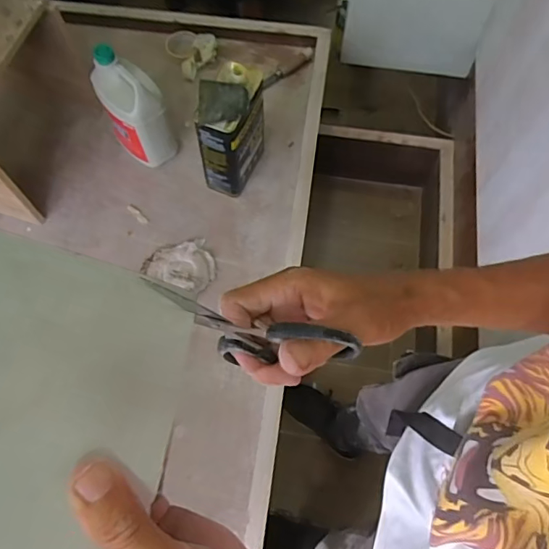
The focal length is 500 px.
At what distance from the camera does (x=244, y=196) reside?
3.828 ft

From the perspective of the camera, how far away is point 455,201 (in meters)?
1.289

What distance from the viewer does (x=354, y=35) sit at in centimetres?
135.2

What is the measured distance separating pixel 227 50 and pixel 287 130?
31.7 centimetres

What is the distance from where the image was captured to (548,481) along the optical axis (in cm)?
27.6

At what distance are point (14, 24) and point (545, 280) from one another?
3.439 feet

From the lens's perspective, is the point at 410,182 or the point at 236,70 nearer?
the point at 236,70

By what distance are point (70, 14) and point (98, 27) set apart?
76 mm

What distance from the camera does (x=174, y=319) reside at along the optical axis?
1.018m

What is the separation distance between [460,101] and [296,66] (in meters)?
0.495

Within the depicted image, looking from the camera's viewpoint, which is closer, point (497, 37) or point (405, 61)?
point (497, 37)

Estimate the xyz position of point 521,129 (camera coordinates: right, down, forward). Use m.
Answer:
(0.463, -0.273, 0.933)

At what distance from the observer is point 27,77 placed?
1.213 m

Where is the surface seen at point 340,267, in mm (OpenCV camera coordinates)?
(191, -20, 1435)

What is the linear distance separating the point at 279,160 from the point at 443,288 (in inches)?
36.72

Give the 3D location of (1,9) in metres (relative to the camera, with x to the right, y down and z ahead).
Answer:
(-0.537, -0.523, 0.969)

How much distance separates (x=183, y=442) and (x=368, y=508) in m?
0.565

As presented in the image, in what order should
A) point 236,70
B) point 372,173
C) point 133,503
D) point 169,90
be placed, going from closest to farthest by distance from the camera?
point 133,503 → point 236,70 → point 169,90 → point 372,173

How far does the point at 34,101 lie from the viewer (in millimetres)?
1209

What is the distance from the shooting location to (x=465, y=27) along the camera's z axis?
1269 mm

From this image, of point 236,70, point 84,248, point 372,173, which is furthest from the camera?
point 372,173

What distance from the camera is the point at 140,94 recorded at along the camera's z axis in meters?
1.004

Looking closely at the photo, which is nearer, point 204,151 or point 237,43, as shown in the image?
point 204,151
